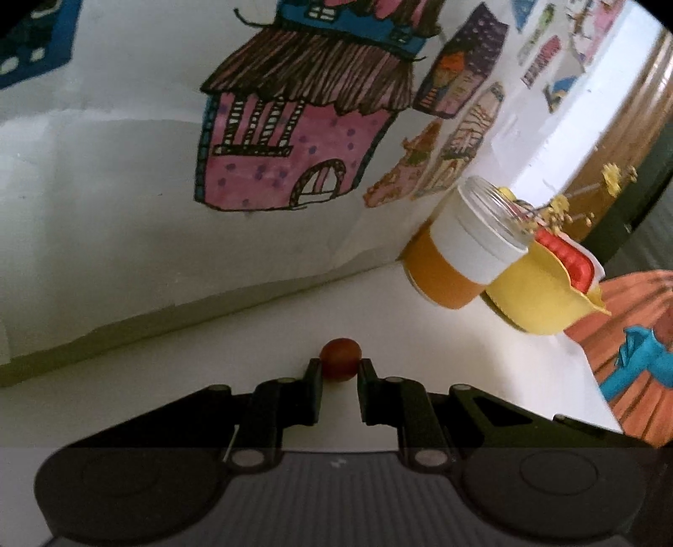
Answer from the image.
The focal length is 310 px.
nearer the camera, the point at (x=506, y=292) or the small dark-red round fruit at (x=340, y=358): the small dark-red round fruit at (x=340, y=358)
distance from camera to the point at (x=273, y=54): 6.7 cm
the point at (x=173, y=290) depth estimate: 10.8 cm
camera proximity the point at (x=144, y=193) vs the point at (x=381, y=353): the point at (x=144, y=193)
